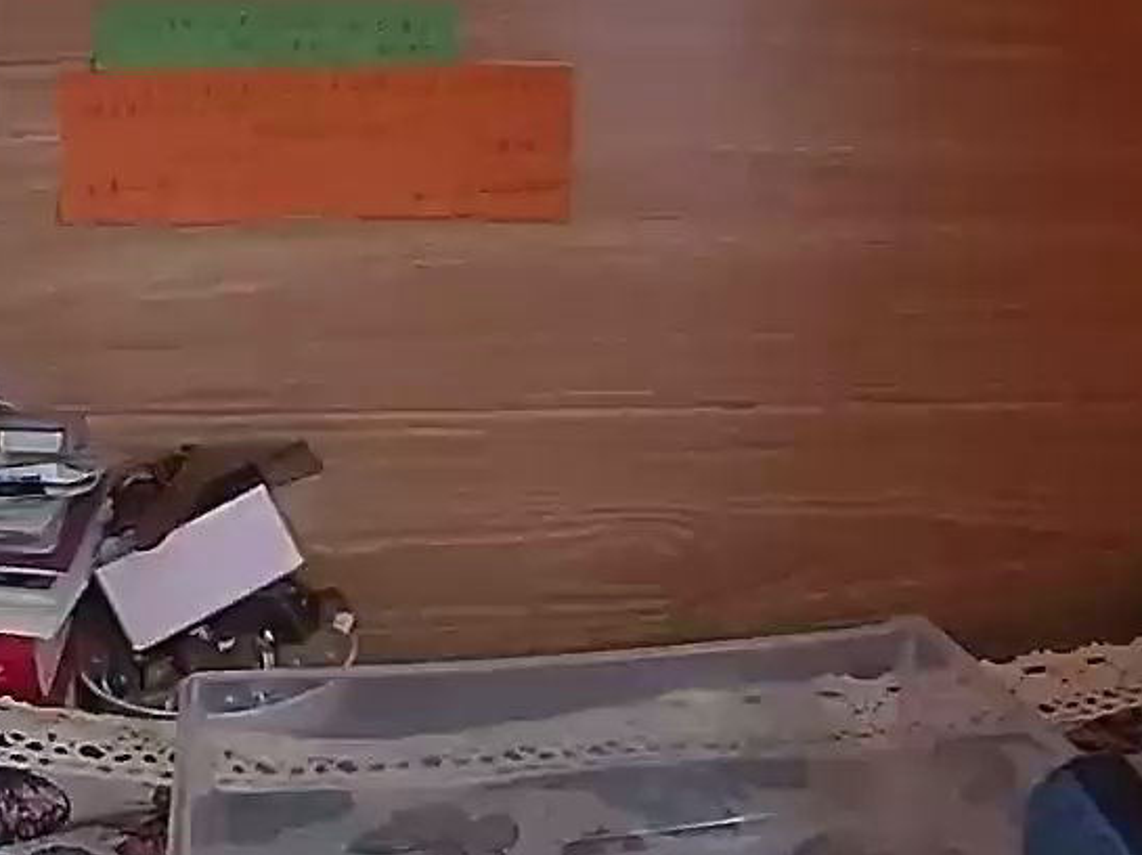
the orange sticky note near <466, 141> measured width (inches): 2.2
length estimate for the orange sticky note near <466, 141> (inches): 7.9
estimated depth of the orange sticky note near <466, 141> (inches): 19.6
